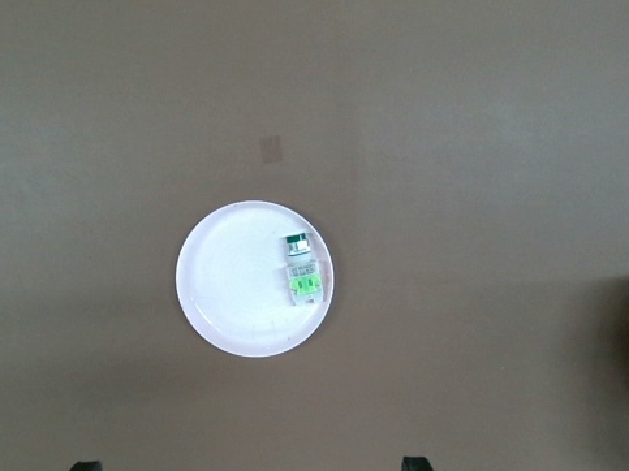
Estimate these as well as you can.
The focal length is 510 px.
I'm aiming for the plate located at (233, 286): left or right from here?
left
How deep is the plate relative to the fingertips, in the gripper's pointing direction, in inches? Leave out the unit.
17.5
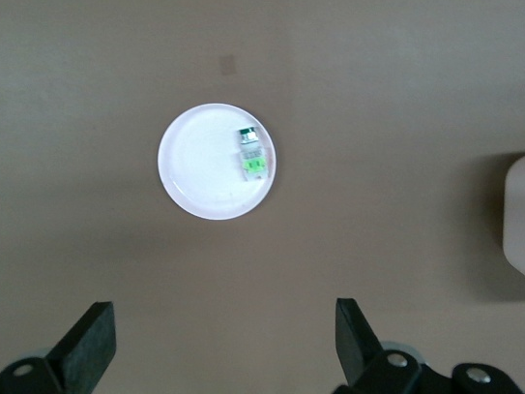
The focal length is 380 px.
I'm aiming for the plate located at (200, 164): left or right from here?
left
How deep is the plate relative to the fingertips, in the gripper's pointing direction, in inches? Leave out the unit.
17.4
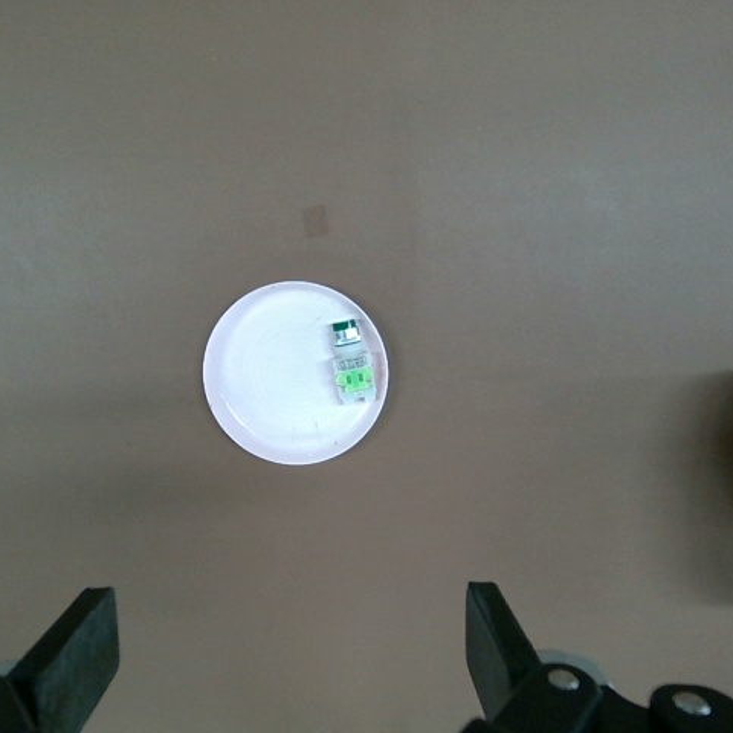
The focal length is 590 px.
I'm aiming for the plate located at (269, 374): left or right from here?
left
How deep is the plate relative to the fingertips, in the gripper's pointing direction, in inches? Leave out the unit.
17.4
